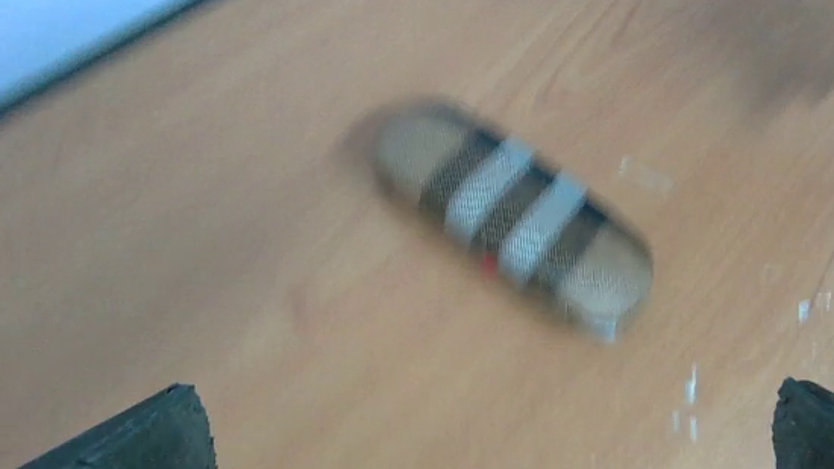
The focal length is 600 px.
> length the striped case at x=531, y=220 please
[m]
0.172
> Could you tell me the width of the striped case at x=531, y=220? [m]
0.061
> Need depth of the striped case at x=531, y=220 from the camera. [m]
0.296
